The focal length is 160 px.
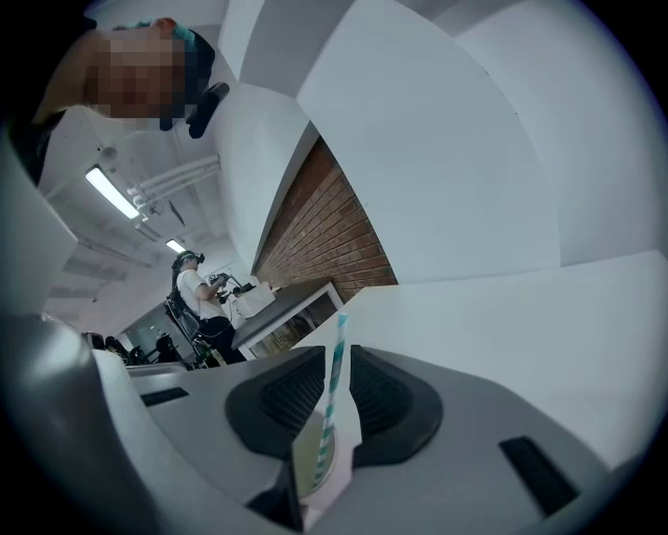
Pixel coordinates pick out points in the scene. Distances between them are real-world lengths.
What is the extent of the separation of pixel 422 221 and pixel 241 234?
2778 mm

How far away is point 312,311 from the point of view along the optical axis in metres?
1.94

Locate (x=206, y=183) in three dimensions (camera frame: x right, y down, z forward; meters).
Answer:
(-2.279, -1.465, 2.098)

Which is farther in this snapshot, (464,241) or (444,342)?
(464,241)

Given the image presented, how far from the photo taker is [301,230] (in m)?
1.14

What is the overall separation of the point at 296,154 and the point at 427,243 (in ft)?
2.17

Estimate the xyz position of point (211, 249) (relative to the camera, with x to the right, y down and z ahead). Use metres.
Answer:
(-3.836, -0.545, 4.078)

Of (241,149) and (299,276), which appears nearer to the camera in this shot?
(241,149)

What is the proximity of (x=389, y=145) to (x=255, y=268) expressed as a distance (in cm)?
402.4

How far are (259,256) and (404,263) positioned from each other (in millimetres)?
2776

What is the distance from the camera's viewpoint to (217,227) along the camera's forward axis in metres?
3.66

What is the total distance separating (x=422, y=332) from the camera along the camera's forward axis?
0.826 ft

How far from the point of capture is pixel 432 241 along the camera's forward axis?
1.057 feet

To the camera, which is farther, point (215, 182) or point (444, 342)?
point (215, 182)

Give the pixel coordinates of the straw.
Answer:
[332,390]

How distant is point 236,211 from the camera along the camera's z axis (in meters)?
1.95

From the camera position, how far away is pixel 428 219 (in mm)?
306

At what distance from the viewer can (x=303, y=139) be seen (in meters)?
0.53

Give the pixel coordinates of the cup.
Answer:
(311, 463)
